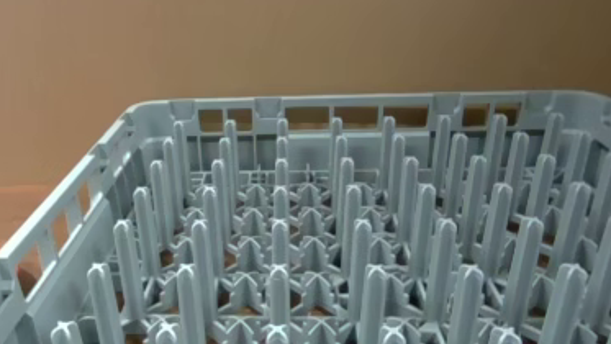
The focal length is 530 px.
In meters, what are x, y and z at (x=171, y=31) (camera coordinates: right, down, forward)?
(-0.146, -0.152, 0.567)

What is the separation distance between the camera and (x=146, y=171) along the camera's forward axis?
1.911ft

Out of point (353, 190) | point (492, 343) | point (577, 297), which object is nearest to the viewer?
point (492, 343)

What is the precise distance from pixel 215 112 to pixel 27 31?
22.4cm

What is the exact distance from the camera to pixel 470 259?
480mm

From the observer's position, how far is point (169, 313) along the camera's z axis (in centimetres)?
39.0

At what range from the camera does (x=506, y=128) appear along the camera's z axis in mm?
604

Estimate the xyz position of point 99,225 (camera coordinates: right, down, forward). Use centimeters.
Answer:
(-17.5, 4.5, 43.0)

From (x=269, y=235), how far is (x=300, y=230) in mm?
29

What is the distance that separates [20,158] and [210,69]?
258 millimetres

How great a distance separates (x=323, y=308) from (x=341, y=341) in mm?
37

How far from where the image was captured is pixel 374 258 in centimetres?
44.9

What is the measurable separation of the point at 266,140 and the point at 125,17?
203 mm

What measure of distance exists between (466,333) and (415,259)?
0.11 meters

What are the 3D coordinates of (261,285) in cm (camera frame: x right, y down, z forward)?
(-3.5, 8.9, 41.3)

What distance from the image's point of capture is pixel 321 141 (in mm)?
605

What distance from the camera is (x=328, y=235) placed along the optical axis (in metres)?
0.49

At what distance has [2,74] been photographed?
568mm

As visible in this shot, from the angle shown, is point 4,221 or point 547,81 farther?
point 547,81

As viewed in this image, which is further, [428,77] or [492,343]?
[428,77]

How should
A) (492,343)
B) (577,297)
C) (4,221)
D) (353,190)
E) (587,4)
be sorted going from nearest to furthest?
(492,343)
(577,297)
(353,190)
(4,221)
(587,4)

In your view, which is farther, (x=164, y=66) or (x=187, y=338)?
(x=164, y=66)

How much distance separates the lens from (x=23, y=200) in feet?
1.90
